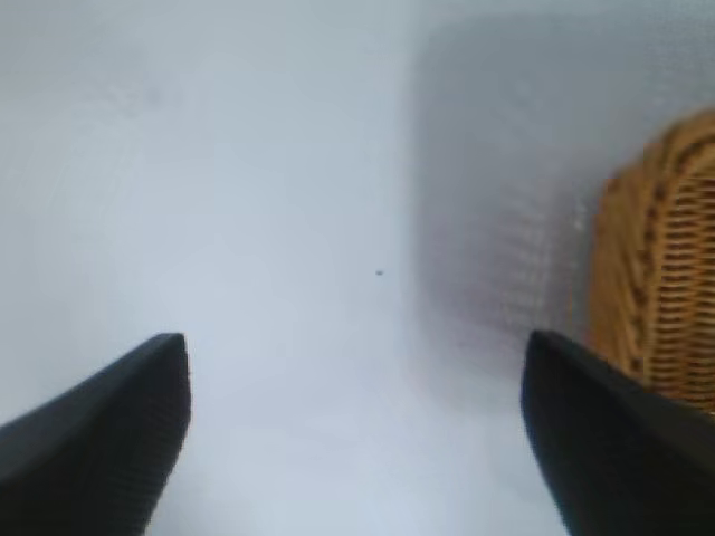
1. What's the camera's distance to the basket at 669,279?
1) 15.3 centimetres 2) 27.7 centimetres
2
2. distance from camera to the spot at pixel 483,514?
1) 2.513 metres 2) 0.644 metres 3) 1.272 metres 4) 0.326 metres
4
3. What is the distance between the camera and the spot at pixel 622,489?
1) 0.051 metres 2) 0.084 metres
2
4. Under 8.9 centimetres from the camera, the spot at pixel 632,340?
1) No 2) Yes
1
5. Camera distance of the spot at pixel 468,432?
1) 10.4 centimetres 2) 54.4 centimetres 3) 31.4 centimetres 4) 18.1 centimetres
3
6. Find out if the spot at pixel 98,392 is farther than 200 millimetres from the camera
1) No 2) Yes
1
